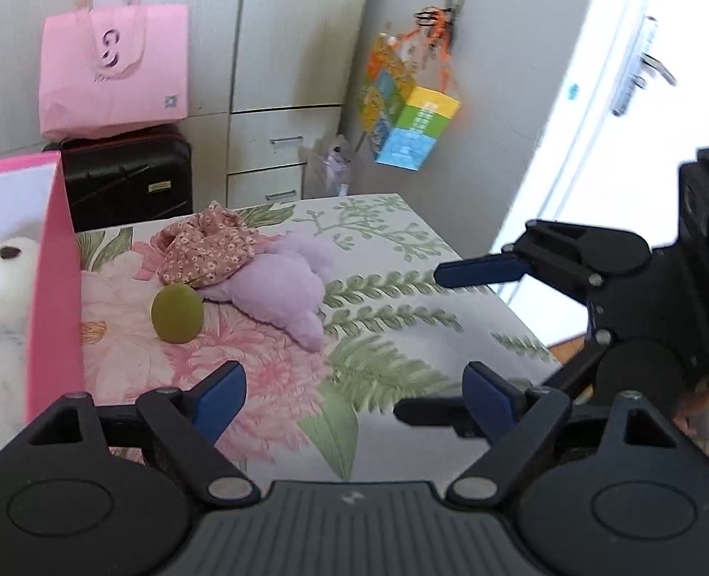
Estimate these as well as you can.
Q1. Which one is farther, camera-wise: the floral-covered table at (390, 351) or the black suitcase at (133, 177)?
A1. the black suitcase

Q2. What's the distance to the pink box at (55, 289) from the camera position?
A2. 20.6cm

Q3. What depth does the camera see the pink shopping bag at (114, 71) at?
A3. 63.5cm

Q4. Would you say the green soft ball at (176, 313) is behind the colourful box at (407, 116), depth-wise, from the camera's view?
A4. no

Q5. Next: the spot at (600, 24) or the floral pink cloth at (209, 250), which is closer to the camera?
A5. the floral pink cloth at (209, 250)

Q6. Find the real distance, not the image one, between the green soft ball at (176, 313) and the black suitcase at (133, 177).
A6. 58.4cm

